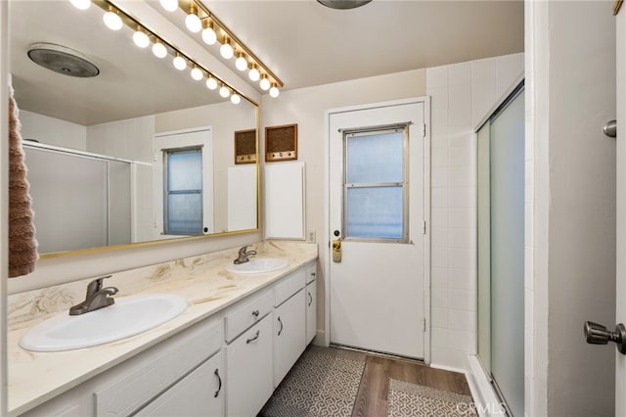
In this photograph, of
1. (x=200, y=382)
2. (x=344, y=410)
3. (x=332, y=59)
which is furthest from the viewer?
(x=332, y=59)

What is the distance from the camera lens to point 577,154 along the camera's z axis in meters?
0.76

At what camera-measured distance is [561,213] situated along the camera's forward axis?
0.77 metres

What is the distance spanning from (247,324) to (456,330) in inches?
61.9

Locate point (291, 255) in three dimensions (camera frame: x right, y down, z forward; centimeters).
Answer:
(-19, 42, 231)

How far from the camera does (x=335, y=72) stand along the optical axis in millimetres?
2068

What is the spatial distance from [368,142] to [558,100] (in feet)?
4.72

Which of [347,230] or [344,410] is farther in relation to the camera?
[347,230]

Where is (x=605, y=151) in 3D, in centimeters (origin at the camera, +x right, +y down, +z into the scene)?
(85, -17, 75)

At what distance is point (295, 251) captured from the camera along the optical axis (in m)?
2.32

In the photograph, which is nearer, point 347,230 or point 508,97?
point 508,97

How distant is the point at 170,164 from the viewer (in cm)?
156

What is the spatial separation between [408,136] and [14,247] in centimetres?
214

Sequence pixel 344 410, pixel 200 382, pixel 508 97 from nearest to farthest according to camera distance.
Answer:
pixel 200 382 → pixel 508 97 → pixel 344 410

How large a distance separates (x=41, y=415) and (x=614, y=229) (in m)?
1.55

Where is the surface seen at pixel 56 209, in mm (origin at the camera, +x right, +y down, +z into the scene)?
(-1066, 6, 1070)

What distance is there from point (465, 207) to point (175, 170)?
6.63 feet

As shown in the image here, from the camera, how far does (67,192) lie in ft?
3.63

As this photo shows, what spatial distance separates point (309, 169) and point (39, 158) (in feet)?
5.46

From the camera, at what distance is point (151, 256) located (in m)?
1.42

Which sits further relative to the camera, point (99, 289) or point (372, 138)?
point (372, 138)

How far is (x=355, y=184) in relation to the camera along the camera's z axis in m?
2.18

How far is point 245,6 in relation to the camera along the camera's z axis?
1.39 metres
